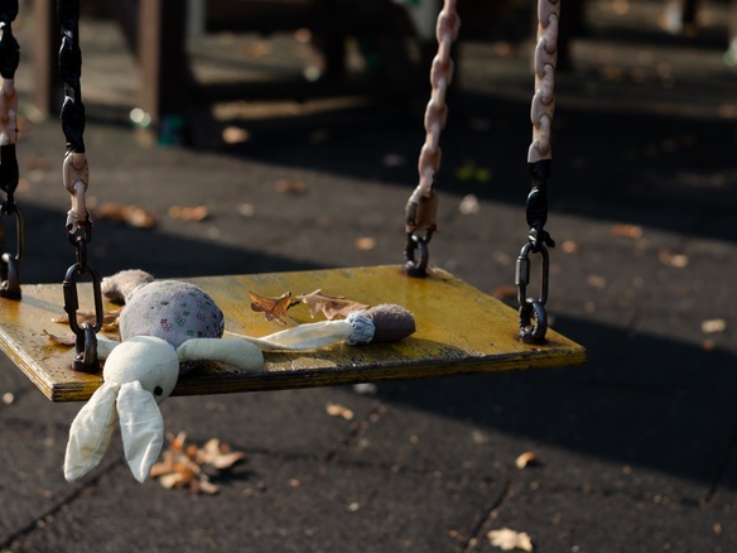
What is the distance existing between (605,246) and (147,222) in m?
1.93

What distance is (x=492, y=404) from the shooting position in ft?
14.3

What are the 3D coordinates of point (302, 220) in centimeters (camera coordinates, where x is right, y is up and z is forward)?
(-29, 24, 628)

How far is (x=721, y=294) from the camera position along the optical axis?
5443mm

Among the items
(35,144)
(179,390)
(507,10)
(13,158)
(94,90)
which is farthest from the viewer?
(507,10)

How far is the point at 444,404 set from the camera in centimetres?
435

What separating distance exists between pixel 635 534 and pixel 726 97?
647 centimetres

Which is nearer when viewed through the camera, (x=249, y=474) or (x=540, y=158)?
(x=540, y=158)

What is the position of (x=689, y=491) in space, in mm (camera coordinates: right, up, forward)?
(838, -562, 3768)

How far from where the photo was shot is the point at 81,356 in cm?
241

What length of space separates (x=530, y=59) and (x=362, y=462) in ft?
23.7

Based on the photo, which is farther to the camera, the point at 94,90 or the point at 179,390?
the point at 94,90

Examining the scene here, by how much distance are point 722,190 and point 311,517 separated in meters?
4.08

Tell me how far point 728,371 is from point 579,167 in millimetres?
2938

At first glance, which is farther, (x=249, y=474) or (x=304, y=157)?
(x=304, y=157)

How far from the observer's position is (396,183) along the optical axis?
22.9 feet

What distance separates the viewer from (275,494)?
3720 mm

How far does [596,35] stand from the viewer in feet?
39.6

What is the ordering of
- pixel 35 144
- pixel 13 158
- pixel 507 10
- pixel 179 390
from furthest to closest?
pixel 507 10
pixel 35 144
pixel 13 158
pixel 179 390

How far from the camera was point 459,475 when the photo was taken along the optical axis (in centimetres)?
386

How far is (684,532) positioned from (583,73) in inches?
275

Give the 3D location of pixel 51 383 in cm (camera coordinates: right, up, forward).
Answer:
(-50, -17, 231)

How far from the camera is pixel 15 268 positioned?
110 inches
